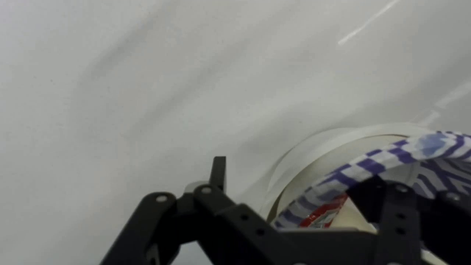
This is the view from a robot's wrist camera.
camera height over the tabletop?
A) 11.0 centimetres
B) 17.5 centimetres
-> B) 17.5 centimetres
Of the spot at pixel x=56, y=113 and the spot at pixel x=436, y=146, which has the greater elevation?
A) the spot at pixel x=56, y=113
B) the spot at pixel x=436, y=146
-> B) the spot at pixel x=436, y=146
